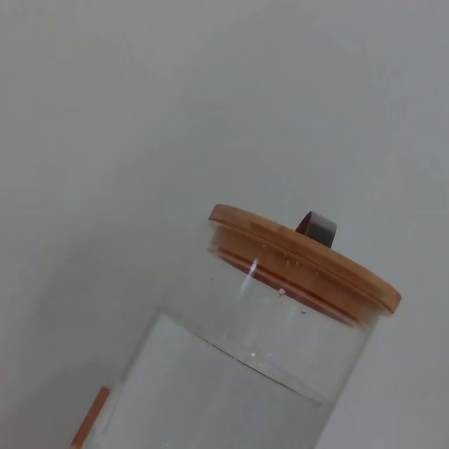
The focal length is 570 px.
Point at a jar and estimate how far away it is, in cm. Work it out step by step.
Location: (246, 355)
Opposite edges: (154, 318), (326, 421)
Apparent size = √((326 − 154)² + (421 − 318)²) = 200 px
True size ≈ 13.4 cm
Distance = focal length × true size ÷ apparent size = 570 × 13.4 ÷ 200 = 38.2 cm
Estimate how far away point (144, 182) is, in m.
0.506
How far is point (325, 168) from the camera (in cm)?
58.8
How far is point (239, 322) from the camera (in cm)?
37.0
